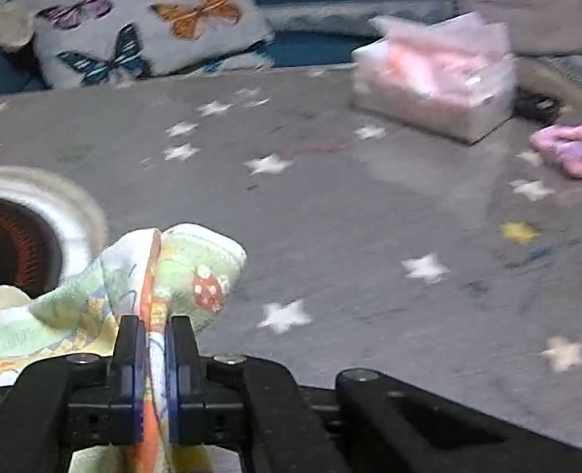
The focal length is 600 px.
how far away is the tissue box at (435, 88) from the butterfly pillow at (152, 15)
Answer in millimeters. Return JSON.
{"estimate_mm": 1212}

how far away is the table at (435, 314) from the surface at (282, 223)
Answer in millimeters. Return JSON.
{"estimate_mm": 119}

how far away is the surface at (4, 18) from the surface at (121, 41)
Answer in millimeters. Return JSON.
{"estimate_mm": 366}

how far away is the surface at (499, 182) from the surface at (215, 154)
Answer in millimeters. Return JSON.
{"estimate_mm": 214}

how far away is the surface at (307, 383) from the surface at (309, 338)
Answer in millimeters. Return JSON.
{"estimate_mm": 29}

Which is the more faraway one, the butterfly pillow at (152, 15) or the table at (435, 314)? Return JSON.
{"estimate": "butterfly pillow"}

